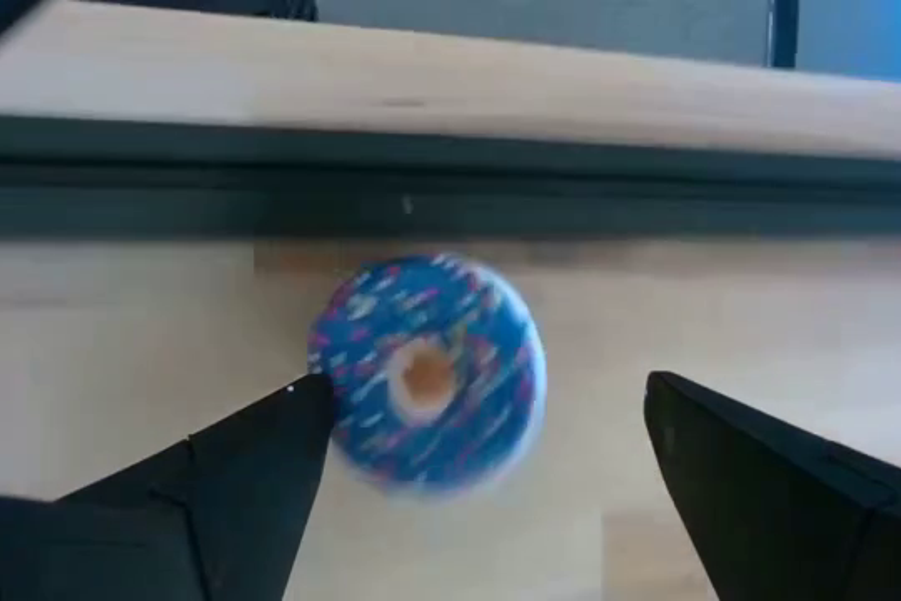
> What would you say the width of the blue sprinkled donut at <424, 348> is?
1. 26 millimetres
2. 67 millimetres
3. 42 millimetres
3
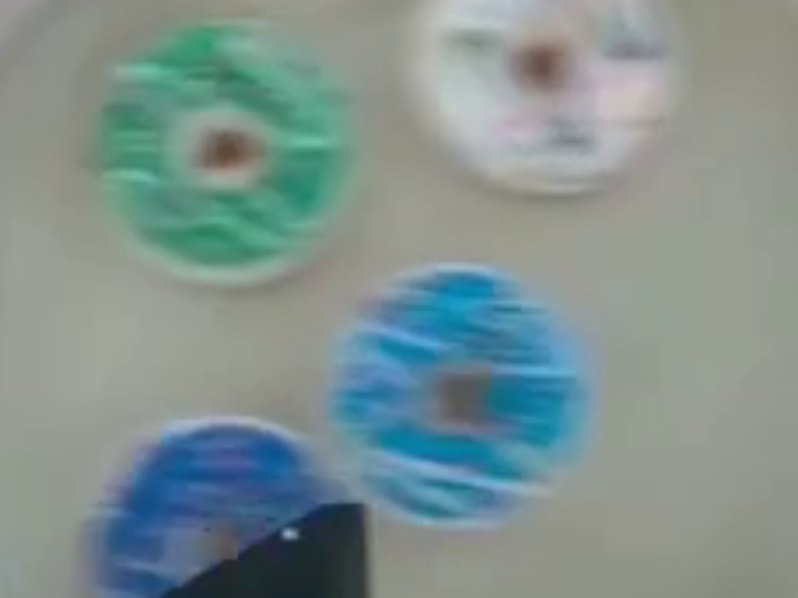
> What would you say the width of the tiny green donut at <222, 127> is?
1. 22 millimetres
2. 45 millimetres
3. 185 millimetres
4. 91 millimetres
2
